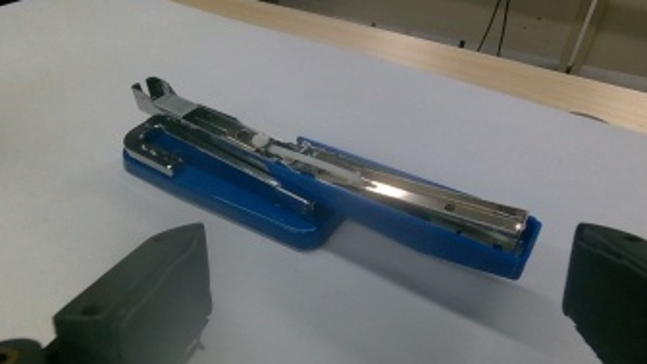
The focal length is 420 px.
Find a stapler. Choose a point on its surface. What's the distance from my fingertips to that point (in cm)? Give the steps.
Where the fingertips would meet: at (380, 239), depth ≈ 11.2 cm
Stapler: at (326, 182), depth ≈ 17.6 cm
Forward = object depth - fingertip depth = 17.6 - 11.2 = 6.4 cm
Right of the fingertips ≈ -1.8 cm
Down from the fingertips ≈ -2.0 cm
Total distance = √(forward² + right² + down²) = √(6.4² + (-1.8)² + (-2.0)²) = 6.9 cm
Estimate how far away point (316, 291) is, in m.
0.175
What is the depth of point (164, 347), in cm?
7.3
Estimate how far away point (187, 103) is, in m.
0.219
